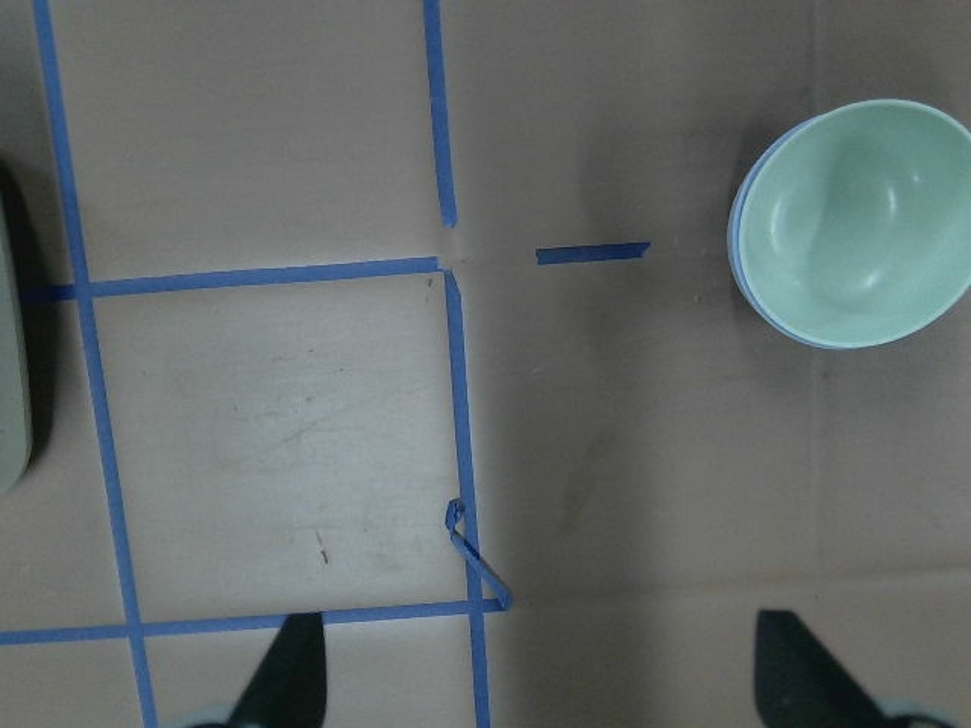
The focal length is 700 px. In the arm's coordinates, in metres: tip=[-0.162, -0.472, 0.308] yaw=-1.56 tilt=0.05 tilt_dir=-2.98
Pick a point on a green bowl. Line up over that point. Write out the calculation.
Green bowl: pixel (850, 220)
Spot straight below the gripper: (505, 382)
Gap right in the picture ≈ 0.217 m
Gap up in the picture ≈ 0.103 m
Picture right, in the arm's axes = (cos(yaw), sin(yaw)) = (cos(-1.56), sin(-1.56)) = (0.011, -1.000)
Picture up, in the arm's axes = (-sin(yaw), cos(yaw)) = (1.000, 0.011)
Move = gap right × picture right + gap up × picture up = 0.217 × (0.011, -1.000) + 0.103 × (1.000, 0.011) = (0.105, -0.216) m
Goal = tip + move = (-0.162, -0.472) + (0.105, -0.216) = (-0.057, -0.688) m
Length of the move = √(0.105² + (-0.216)²) = 0.240 m
Lined up already (within 0.02 m)? 0.240 ≥ 0.02, so no
